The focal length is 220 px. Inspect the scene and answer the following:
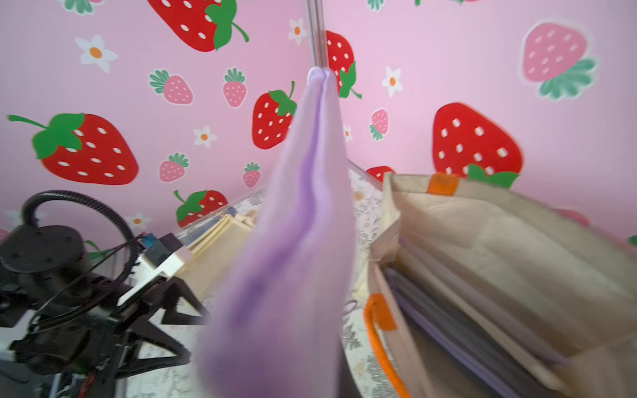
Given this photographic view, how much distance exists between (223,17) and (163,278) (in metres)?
0.561

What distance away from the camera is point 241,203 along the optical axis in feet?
2.445

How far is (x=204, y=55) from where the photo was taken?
0.557 m

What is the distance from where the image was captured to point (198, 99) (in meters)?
0.596

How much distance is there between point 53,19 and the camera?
1.360 ft

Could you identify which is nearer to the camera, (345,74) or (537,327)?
(537,327)

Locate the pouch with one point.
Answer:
(293,257)

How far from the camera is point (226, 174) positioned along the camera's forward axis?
743 millimetres

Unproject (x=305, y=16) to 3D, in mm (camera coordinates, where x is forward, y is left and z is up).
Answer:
(633, 27, 472)

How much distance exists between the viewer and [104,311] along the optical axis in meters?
0.267

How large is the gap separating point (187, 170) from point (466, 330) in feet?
2.398

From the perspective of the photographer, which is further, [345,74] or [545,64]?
[345,74]

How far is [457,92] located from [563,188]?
0.215 metres

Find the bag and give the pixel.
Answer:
[465, 326]

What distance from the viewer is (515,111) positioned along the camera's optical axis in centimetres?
34.7

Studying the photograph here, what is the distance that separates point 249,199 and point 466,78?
0.639m

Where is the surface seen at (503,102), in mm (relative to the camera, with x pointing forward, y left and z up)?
(358, -303, 138)

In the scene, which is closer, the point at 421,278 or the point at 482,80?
the point at 421,278

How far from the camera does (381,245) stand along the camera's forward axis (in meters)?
0.304
